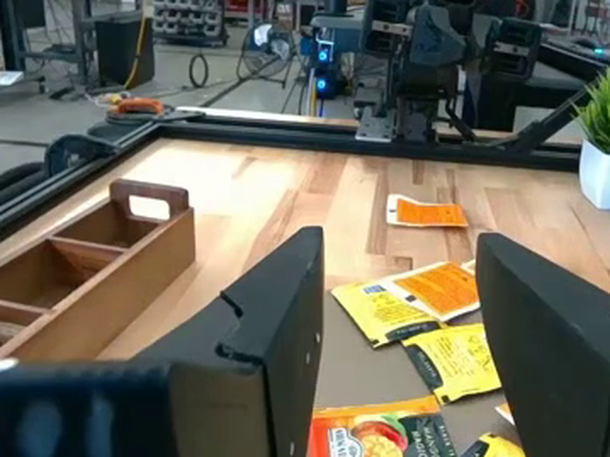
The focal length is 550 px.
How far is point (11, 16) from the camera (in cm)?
338.0
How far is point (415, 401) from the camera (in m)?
0.309
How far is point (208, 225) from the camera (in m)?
0.500
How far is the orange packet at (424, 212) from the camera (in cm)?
54.3
